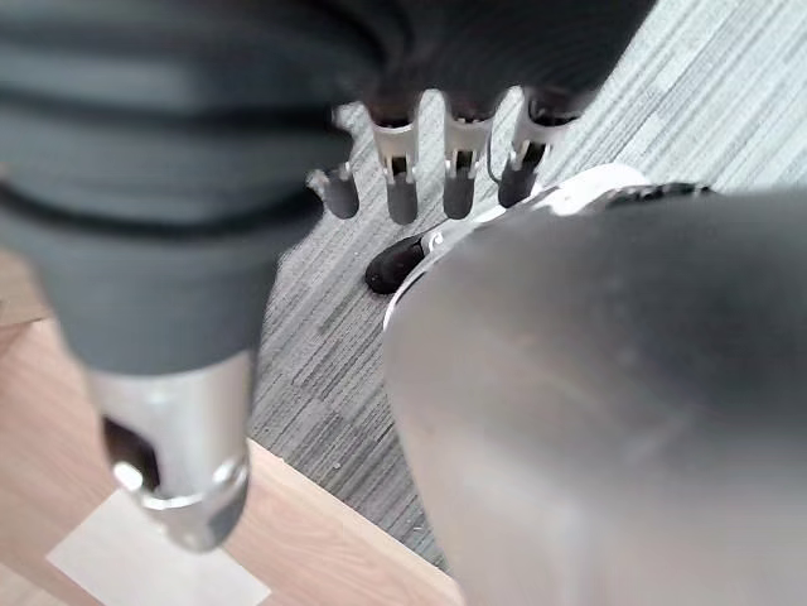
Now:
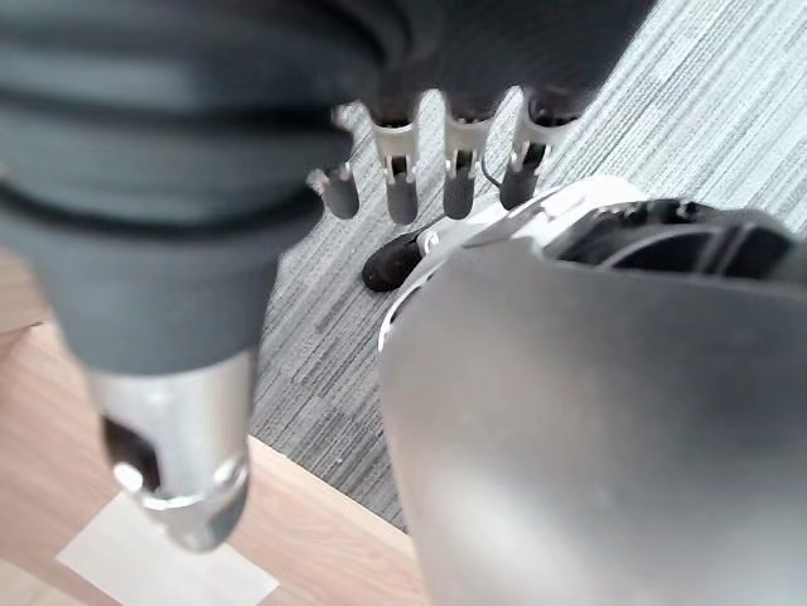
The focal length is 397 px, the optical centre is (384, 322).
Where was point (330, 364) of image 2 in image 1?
[331, 367]
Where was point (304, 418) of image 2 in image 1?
[303, 421]
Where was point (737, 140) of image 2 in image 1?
[738, 150]
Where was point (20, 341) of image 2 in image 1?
[20, 336]
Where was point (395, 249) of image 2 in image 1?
[398, 251]
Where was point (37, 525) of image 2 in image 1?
[28, 524]
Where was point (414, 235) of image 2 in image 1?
[418, 238]
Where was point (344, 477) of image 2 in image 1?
[342, 483]
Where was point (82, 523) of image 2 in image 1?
[74, 523]
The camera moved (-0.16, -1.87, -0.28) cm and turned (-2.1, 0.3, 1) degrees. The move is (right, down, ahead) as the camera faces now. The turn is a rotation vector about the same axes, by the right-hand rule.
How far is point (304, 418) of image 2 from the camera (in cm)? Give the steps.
Match in image 1: (303, 421)
Lens distortion: small
Without the rotation = (303, 421) rotated by (2.1, -0.3, -1) degrees = (303, 407)
Disparity in y = 407 - 418 = -11 px
Pixels from centre = 407 - 322 = 85 px
Depth = (focal length * move down - pixels from centre * move ahead) / disparity = (397 * (-1.87) - 85 * (-0.28)) / (-11) = (-742.39 - (-23.8)) / (-11) = -718.59 / (-11) = 65.3 cm
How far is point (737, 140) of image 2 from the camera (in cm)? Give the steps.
Match in image 1: (738, 150)
Lens distortion: small
Without the rotation = (738, 150) rotated by (2.1, -0.3, -1) degrees = (737, 127)
Disparity in y = 127 - 140 = -13 px
Pixels from centre = 127 - 322 = -195 px
Depth = (focal length * move down - pixels from centre * move ahead) / disparity = (397 * (-1.87) - (-195) * (-0.28)) / (-13) = (-742.39 - 54.6) / (-13) = -796.99 / (-13) = 61.3 cm
